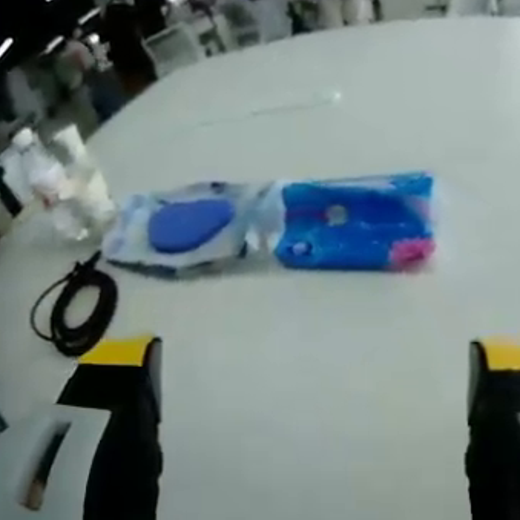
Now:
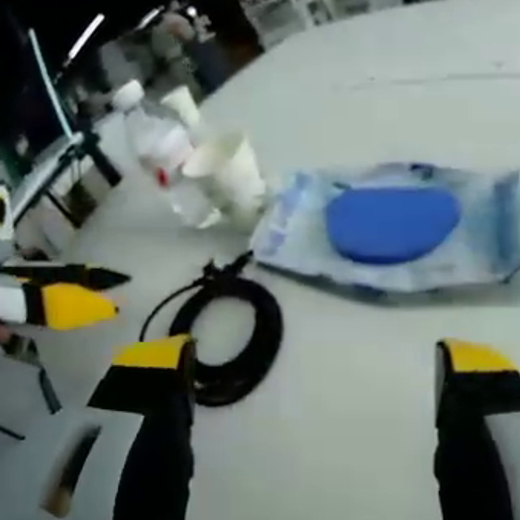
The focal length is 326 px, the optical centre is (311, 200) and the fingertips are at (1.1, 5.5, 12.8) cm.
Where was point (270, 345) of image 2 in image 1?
[108, 312]
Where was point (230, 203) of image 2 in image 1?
[90, 218]
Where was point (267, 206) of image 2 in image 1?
[114, 219]
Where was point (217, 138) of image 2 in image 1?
[81, 171]
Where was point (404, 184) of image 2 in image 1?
[203, 197]
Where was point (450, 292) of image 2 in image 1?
[216, 267]
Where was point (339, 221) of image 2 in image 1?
[156, 226]
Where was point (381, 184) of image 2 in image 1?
[189, 199]
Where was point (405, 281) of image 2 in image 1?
[184, 261]
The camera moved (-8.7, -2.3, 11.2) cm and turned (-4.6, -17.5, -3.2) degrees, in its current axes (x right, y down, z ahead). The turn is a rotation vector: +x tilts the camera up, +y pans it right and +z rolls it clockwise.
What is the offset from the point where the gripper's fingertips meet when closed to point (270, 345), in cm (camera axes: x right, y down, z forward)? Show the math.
Same point in image 1: (108, 312)
Lens distortion: too large to triangulate
Estimated depth ≈ 20.0 cm
Right of the camera ≈ -2.7 cm
Down from the camera ≈ 9.6 cm
Offset = (right, down, depth) - fingertips = (-2.7, 9.6, 20.0) - (1.1, 5.5, 12.8) = (-3.8, 4.1, 7.2) cm
Would closing now pinch that exact spot? no
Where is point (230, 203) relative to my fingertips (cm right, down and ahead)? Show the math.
Same point in image 1: (90, 218)
Lens distortion: large, but it has little effect on this depth
Without the rotation = (90, 218) rotated by (4.6, 17.5, 3.2) degrees = (214, 183)
Shift in y = 183 - 203 = -20 px
Pixels from centre = 183 - 200 = -17 px
Depth = (focal length × move down - pixels from centre × move ahead) / shift = (326 × (-2.3) - (-17) × 11.2) / (-20) = (-749.8 - (-190.4)) / (-20) = -559.4 / (-20) = 28.0 cm
Right of the camera ≈ -7.1 cm
Down from the camera ≈ 0.2 cm
Offset = (right, down, depth) - fingertips = (-7.1, 0.2, 28.0) - (1.1, 5.5, 12.8) = (-8.2, -5.3, 15.2) cm
Would closing now pinch that exact spot? no
